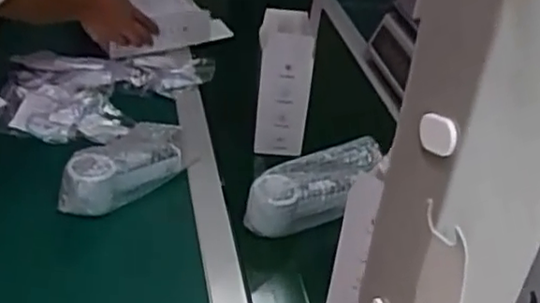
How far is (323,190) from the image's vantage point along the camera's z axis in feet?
2.79

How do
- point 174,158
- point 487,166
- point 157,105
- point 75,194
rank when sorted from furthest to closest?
point 157,105, point 174,158, point 75,194, point 487,166

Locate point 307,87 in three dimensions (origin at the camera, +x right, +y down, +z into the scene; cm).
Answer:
(5.0, -8.6, 90.6)

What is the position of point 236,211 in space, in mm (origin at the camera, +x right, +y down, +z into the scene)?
(-44, 80, 880)

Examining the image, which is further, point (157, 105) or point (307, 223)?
point (157, 105)

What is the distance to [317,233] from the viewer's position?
0.87 m

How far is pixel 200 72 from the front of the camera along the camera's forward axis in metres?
1.12

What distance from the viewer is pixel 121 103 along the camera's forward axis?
1053 millimetres

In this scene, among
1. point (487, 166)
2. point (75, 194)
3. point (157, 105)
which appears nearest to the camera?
point (487, 166)

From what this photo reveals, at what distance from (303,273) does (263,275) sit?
56mm

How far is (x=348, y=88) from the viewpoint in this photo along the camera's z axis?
1.33 m

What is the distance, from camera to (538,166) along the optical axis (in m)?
0.18

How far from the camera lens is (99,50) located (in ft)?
3.86

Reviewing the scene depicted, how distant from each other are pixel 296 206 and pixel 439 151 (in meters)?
0.65

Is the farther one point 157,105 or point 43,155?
point 157,105

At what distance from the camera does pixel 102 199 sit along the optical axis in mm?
819

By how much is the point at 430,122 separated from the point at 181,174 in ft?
2.45

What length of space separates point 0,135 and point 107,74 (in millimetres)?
217

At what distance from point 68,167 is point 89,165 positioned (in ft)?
0.08

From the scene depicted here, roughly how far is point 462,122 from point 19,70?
3.309 feet

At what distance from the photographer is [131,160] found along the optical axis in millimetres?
866

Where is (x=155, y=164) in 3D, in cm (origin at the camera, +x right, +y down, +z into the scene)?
(-14.9, 1.7, 87.7)

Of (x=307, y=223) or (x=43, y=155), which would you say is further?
(x=43, y=155)
